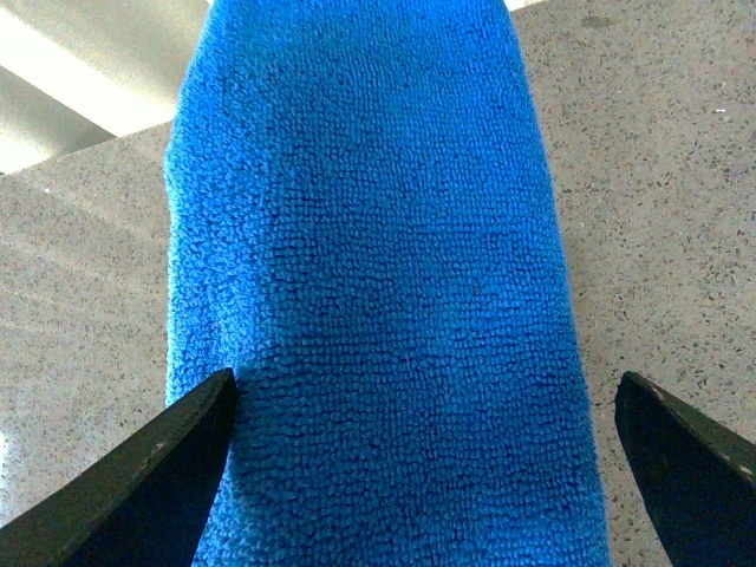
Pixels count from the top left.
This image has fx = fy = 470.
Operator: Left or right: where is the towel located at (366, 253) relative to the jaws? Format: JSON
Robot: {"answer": "left"}
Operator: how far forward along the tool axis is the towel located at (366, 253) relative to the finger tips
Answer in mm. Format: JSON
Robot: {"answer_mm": 19}
